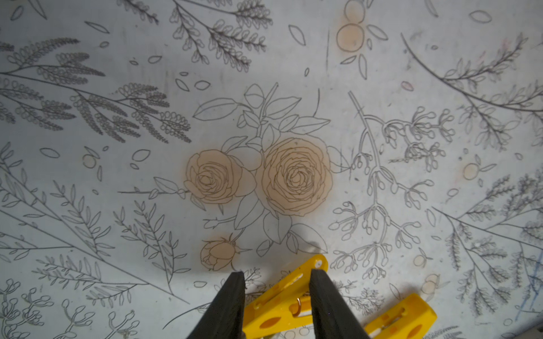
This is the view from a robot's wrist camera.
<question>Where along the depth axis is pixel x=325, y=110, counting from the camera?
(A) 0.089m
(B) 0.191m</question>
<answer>A</answer>
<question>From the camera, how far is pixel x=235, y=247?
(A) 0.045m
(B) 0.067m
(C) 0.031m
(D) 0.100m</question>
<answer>D</answer>
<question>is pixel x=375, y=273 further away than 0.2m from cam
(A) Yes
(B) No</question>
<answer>B</answer>
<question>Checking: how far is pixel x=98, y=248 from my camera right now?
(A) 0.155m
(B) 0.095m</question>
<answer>B</answer>
